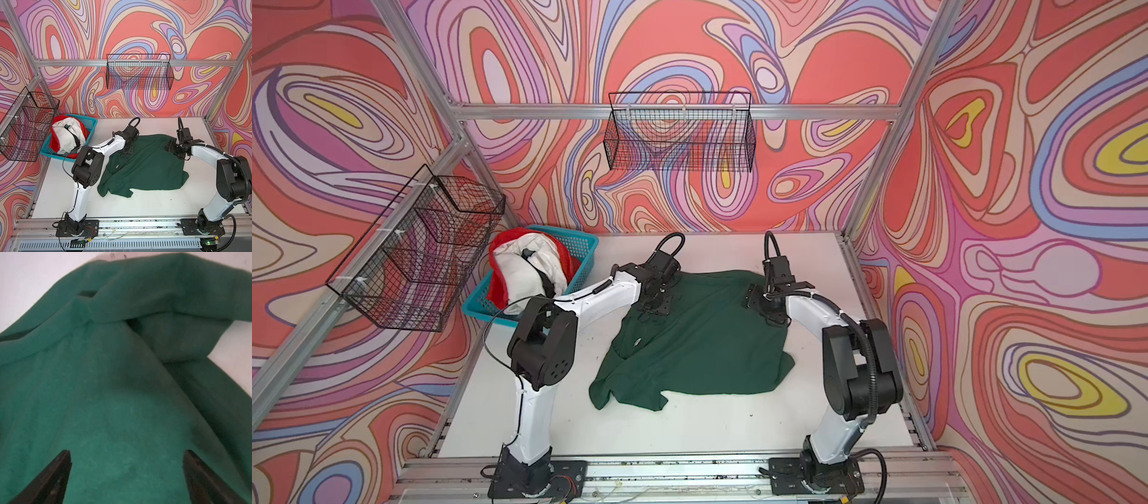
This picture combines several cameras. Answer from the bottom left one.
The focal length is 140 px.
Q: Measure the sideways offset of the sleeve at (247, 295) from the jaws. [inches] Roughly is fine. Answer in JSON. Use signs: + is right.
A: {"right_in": 4}
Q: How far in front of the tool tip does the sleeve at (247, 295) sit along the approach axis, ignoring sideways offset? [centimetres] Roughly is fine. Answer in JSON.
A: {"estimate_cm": 5}
